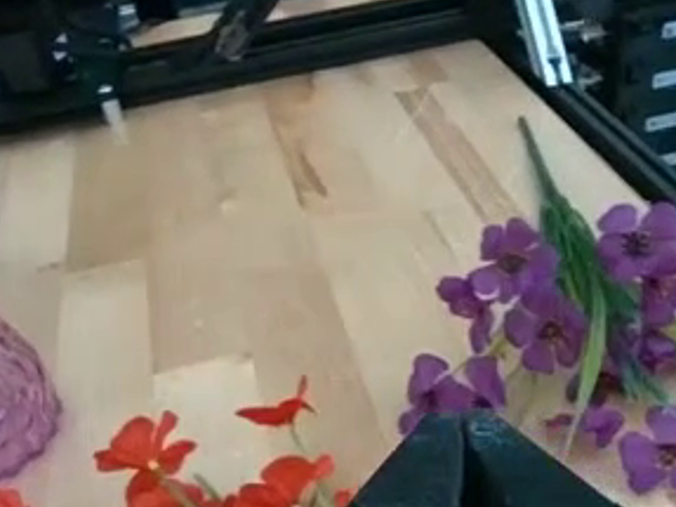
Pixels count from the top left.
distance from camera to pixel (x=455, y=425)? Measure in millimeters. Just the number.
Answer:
96
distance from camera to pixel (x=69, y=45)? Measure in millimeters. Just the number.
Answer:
600
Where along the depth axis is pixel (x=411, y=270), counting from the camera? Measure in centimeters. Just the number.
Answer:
40.7
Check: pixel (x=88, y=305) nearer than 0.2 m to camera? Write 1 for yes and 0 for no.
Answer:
0
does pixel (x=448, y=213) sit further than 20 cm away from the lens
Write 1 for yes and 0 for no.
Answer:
1
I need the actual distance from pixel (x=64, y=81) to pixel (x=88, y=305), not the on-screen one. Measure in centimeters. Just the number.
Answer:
25.0
